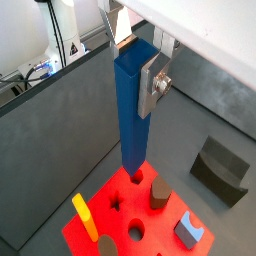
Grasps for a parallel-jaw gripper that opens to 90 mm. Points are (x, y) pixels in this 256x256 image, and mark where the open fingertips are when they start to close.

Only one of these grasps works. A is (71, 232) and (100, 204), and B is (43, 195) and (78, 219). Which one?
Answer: A

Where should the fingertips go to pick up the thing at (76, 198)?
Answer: [[75, 225], [93, 206]]

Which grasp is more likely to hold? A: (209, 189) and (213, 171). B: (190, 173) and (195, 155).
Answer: A

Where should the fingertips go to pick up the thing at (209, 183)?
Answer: [[219, 172], [223, 202]]

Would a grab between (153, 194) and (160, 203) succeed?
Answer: No

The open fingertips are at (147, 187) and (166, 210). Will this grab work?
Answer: Yes

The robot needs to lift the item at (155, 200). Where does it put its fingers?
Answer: [[145, 189], [172, 206]]

